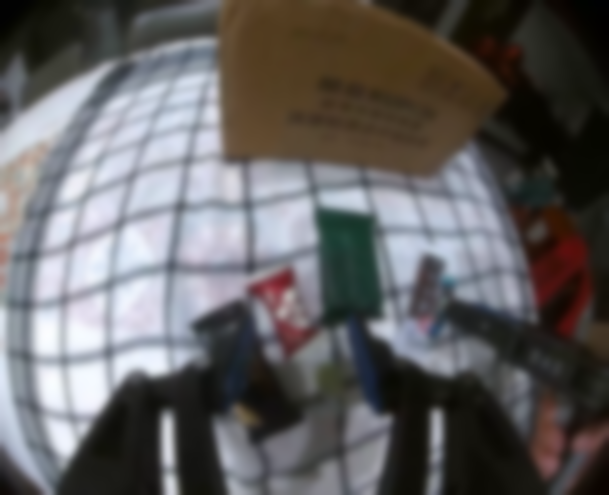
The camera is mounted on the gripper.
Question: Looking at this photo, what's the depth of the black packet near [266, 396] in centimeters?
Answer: 12.9 cm

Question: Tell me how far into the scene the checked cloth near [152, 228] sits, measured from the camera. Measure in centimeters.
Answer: 16.0 cm

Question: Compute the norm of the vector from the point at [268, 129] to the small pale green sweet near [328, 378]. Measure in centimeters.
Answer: 19.0 cm

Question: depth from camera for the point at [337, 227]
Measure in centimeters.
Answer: 18.1 cm

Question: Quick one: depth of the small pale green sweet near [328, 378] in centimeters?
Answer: 14.3 cm

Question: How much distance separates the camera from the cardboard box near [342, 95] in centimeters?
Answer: 13.4 cm

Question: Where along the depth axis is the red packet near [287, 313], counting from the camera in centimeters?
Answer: 14.2 cm

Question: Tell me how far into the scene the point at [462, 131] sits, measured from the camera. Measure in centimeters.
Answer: 15.6 cm

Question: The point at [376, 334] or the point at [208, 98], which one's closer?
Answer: The point at [376, 334]

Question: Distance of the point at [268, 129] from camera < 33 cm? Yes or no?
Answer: Yes

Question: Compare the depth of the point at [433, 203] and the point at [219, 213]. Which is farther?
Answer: The point at [433, 203]

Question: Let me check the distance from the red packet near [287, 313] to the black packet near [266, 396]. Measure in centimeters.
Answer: 5.7 cm

